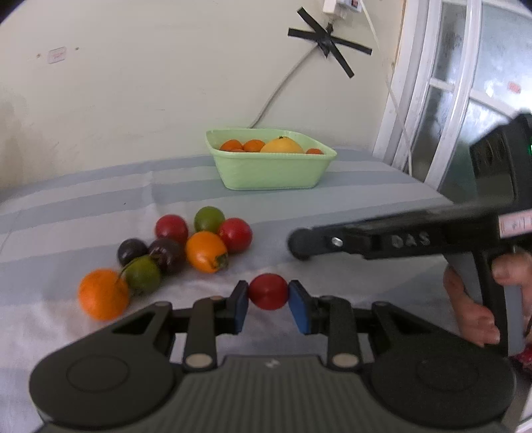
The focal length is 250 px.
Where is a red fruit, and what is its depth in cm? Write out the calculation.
Position in the image: (267, 291)
Endpoints: (268, 273), (268, 310)
Size in pixels = 310 - 273 = 37 px
True size ≈ 2.2 cm
Distance = focal length × true size / size in pixels = 250 × 2.2 / 37 = 14.9 cm
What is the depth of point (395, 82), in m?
0.51
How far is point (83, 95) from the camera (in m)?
0.27
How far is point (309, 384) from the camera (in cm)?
5.1
